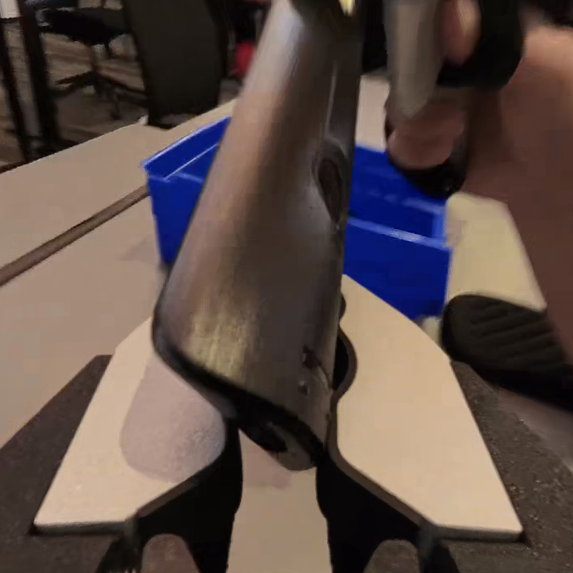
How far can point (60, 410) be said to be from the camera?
0.079 meters

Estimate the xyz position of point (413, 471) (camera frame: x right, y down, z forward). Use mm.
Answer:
(20, 30, 69)

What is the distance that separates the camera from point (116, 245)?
0.474 metres

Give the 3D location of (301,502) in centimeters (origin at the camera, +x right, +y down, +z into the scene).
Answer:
(0.9, 13.5, 26.8)

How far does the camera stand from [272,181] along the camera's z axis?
0.275ft

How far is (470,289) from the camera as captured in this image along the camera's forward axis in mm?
512

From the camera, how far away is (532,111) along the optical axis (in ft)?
0.664

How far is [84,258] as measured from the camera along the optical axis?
1.462 feet

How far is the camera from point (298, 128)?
9.6 centimetres

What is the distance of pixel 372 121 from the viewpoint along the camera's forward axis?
104.2 cm

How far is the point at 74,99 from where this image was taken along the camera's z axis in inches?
122.63

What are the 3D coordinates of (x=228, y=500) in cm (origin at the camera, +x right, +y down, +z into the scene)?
(-1.0, 3.7, 7.5)
